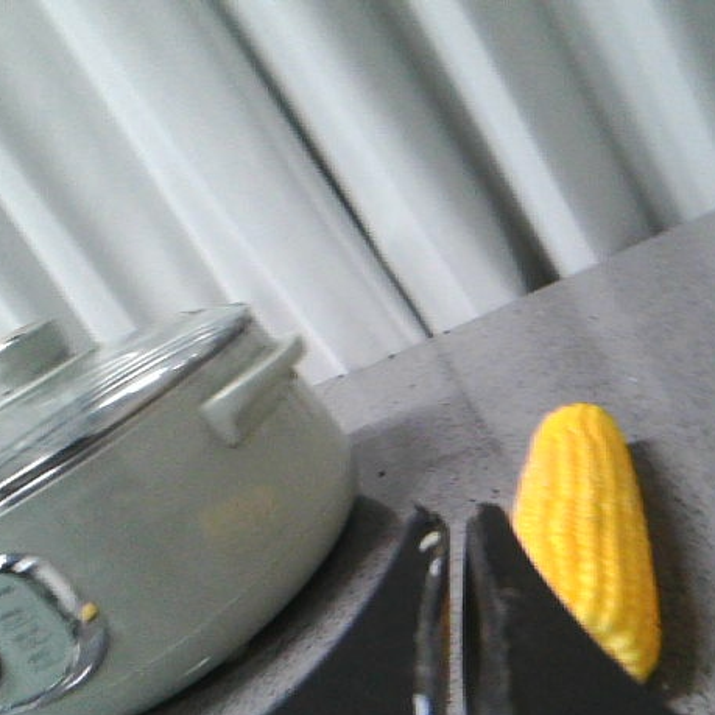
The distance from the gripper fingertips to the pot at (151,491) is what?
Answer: 27.7 centimetres
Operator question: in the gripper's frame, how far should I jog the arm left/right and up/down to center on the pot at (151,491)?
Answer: left 13.3 centimetres, down 11.3 centimetres
